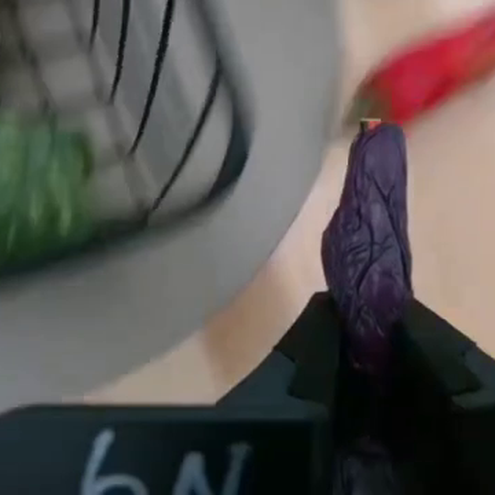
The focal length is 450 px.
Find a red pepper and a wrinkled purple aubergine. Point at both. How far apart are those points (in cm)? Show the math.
Red pepper: pixel (448, 61), depth ≈ 23.3 cm
Wrinkled purple aubergine: pixel (366, 245), depth ≈ 8.7 cm
Difference in the image plane ≈ 11.7 cm
Depth difference = 23.3 - 8.7 = 14.6 cm
Total distance = √(difference in the image plane² + depth difference²) = √(11.7² + 14.6²) = 18.7 cm
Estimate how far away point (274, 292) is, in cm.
22.5
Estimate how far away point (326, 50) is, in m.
0.24
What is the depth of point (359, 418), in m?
0.09
